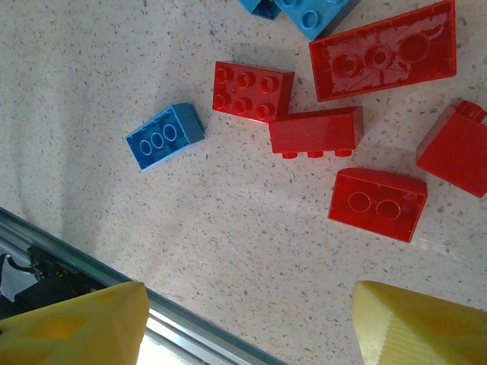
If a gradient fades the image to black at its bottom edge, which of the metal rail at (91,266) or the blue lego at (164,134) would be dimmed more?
the metal rail

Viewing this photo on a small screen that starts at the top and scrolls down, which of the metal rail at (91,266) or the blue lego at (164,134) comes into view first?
the blue lego

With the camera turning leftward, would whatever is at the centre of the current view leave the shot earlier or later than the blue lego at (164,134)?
earlier

